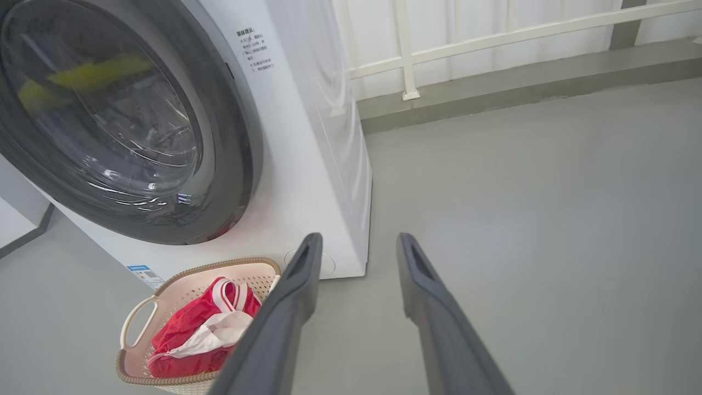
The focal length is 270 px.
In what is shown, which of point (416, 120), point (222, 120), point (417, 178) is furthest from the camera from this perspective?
point (416, 120)

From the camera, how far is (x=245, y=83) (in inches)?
12.68

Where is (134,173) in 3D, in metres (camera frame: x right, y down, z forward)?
(-0.389, -0.045, 0.471)

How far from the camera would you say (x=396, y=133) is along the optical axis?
1.080 m

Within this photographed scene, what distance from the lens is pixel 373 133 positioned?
110.7 centimetres

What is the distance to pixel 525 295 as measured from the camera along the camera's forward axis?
0.446m

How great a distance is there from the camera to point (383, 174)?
0.859 meters

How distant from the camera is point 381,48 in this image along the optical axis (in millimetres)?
1025

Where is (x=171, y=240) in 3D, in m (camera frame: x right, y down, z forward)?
(-0.321, 0.076, 0.475)

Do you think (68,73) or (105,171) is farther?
(105,171)

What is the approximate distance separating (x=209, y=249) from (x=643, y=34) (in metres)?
1.591

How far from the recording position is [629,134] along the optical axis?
70.2cm

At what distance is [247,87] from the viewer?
0.323 metres

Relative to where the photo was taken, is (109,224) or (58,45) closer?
(58,45)

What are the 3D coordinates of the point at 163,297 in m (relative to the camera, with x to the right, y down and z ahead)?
(-0.372, 0.199, 0.524)

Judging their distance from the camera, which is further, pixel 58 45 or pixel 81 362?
pixel 81 362

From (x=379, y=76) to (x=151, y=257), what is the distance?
985mm

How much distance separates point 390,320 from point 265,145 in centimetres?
36.3

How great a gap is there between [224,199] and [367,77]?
903 millimetres

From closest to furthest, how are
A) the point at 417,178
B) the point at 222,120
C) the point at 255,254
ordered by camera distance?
1. the point at 222,120
2. the point at 255,254
3. the point at 417,178

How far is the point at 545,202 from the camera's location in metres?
0.596

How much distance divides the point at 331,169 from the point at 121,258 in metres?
0.558

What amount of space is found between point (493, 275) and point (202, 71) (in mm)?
549
